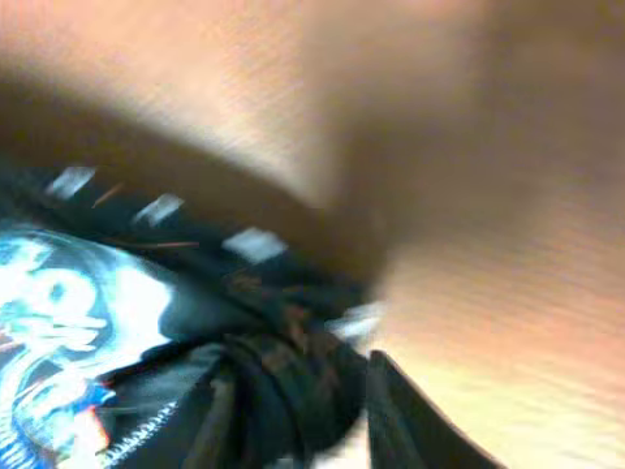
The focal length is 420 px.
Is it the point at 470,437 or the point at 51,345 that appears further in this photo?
the point at 470,437

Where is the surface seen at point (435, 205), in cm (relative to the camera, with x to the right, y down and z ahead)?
(3.5, -0.8, 12.2)

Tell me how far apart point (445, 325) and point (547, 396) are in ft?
0.135

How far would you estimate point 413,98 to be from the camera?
0.116 metres

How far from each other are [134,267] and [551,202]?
0.381ft

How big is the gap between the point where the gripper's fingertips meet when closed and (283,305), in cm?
2.5

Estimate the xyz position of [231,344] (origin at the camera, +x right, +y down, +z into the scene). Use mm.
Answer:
(-21, 28, 106)

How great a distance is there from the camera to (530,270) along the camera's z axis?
0.413 feet

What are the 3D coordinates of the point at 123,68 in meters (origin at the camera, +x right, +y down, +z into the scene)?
(-0.053, -0.046, 0.115)

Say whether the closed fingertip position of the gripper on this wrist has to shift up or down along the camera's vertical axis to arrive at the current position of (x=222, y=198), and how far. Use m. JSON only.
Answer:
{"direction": "up", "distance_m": 0.045}

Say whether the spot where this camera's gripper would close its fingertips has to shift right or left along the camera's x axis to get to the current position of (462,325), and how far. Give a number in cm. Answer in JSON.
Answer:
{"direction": "right", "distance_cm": 4.9}

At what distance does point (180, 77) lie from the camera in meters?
0.116

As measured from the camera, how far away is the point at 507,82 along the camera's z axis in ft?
0.378

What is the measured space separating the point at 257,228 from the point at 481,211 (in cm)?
6.5

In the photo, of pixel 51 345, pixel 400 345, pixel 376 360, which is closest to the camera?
pixel 376 360

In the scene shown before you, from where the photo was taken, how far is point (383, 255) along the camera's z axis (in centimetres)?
12.6

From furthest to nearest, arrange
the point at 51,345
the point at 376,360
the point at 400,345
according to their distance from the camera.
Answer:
the point at 400,345, the point at 51,345, the point at 376,360

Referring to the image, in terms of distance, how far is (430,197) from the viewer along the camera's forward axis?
4.80 inches

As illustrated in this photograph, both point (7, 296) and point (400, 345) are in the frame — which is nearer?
point (7, 296)

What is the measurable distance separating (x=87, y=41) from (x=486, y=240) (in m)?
0.126

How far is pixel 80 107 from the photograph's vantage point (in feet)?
0.385

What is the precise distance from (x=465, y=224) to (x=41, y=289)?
0.385ft

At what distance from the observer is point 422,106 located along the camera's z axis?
4.60 inches

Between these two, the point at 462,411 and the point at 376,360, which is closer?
the point at 376,360

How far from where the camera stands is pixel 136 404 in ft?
0.351

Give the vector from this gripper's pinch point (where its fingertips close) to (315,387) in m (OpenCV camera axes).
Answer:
(0.004, 0.003, 0.008)
